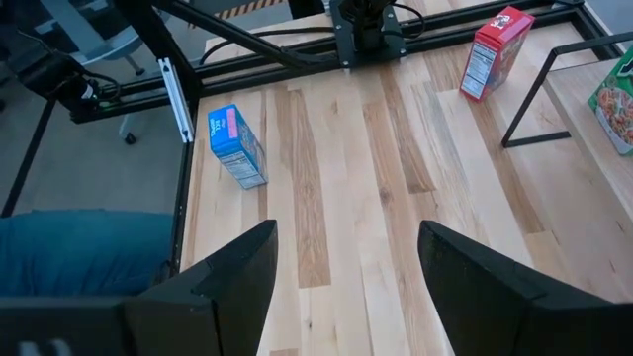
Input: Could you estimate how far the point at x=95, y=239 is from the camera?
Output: Around 63.6 centimeters.
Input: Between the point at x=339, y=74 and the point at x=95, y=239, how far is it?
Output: The distance is about 59.0 centimeters.
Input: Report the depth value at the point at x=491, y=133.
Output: Roughly 51.0 centimeters from the viewpoint.
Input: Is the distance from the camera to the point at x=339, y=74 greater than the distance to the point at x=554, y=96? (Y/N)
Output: Y
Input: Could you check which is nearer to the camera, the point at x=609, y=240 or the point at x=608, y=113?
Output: The nearer one is the point at x=608, y=113.
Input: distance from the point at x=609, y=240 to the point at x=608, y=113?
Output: They're about 19.4 centimeters apart.
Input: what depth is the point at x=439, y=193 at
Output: Close to 47.9 centimeters.
